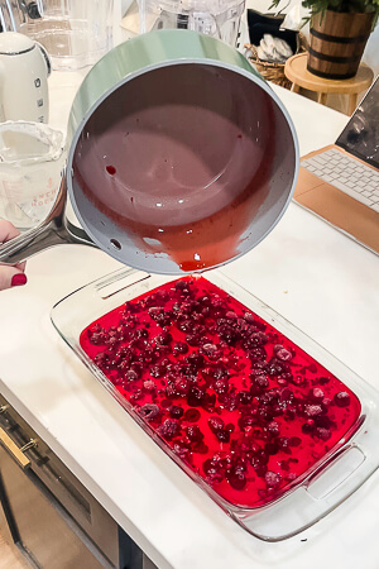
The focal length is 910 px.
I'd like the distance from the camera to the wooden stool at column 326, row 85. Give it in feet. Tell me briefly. Approximately 10.4 feet.
